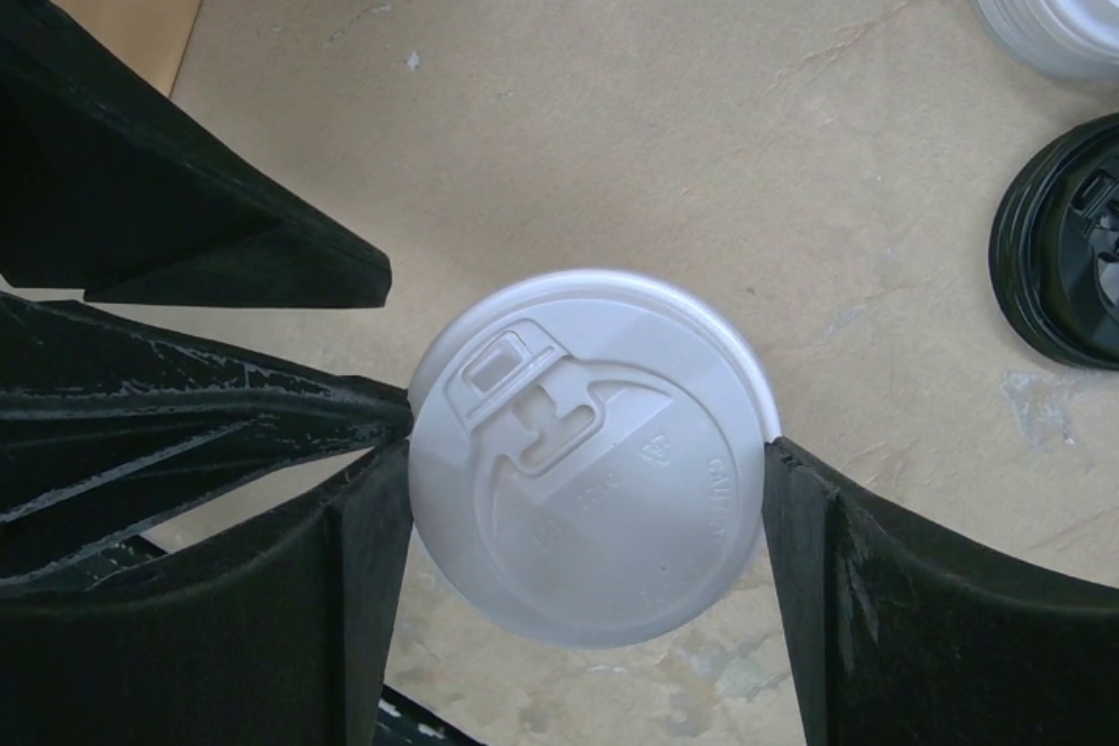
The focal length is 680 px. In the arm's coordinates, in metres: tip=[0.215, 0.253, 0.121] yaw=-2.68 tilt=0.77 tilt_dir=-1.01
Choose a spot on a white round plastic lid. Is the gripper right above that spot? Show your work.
White round plastic lid: pixel (593, 497)
Going straight down, the gripper lands at: (588, 452)
Gap right in the image ≈ 0.001 m
Gap up in the image ≈ -0.009 m
Image right, in the arm's axes = (cos(yaw), sin(yaw)) = (cos(-2.68), sin(-2.68)) = (-0.895, -0.445)
Image up, in the arm's axes = (-sin(yaw), cos(yaw)) = (0.445, -0.895)
Move = gap right × image right + gap up × image up = 0.001 × (-0.895, -0.445) + (-0.009) × (0.445, -0.895) = (-0.005, 0.008) m
New position = tip + move = (0.215, 0.253) + (-0.005, 0.008) = (0.210, 0.261) m
Distance to move = √((-0.005)² + 0.008²) = 0.009 m
Lined up (within 0.02 m)? 0.009 < 0.02, so yes
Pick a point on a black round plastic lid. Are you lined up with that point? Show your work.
Black round plastic lid: pixel (1113, 232)
Going straight down, the gripper lands at: (588, 452)
Gap right in the image ≈ 0.165 m
Gap up in the image ≈ 0.054 m
Image right, in the arm's axes = (cos(yaw), sin(yaw)) = (cos(-2.68), sin(-2.68)) = (-0.895, -0.445)
Image up, in the arm's axes = (-sin(yaw), cos(yaw)) = (0.445, -0.895)
Move = gap right × image right + gap up × image up = 0.165 × (-0.895, -0.445) + 0.054 × (0.445, -0.895) = (-0.124, -0.122) m
New position = tip + move = (0.215, 0.253) + (-0.124, -0.122) = (0.091, 0.131) m
Distance to move = √((-0.124)² + (-0.122)²) = 0.174 m
Lined up (within 0.02 m)? 0.174 ≥ 0.02, so no
